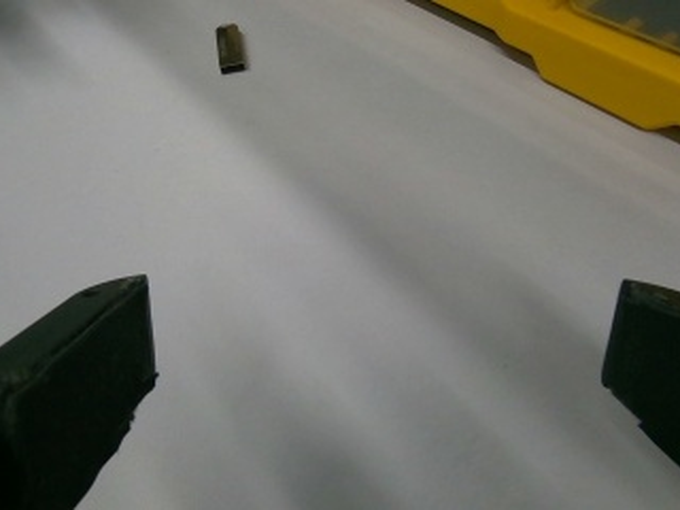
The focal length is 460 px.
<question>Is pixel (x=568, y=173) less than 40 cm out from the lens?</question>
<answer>Yes.</answer>
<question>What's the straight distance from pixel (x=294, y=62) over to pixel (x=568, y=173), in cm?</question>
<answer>13.7 cm.</answer>
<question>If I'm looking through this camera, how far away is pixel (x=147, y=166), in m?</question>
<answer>0.195 m.</answer>
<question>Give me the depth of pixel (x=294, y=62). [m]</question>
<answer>0.228 m.</answer>
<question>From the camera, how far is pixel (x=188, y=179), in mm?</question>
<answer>189 mm.</answer>
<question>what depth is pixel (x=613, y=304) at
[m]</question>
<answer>0.149 m.</answer>
